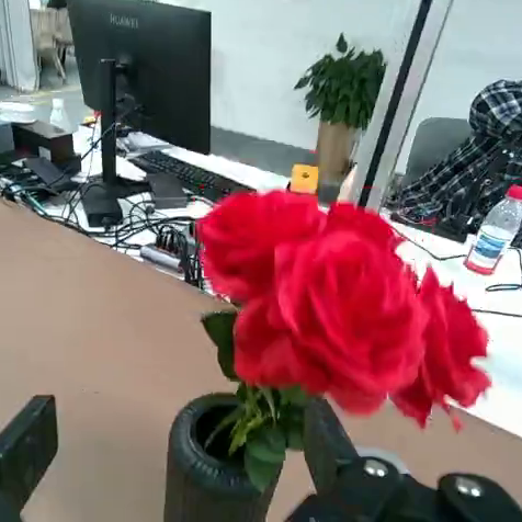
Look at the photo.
Tell me the horizontal and vertical moves to align the end effector with the vase at (210, 488). In cm, please. Return JSON. Positive means right and down. Answer: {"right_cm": 0.9, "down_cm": 12.9}
Tell me the along-axis distance from the gripper's tips to the vase at (210, 488). In cm, please. Return JSON. Answer: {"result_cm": 13.4}
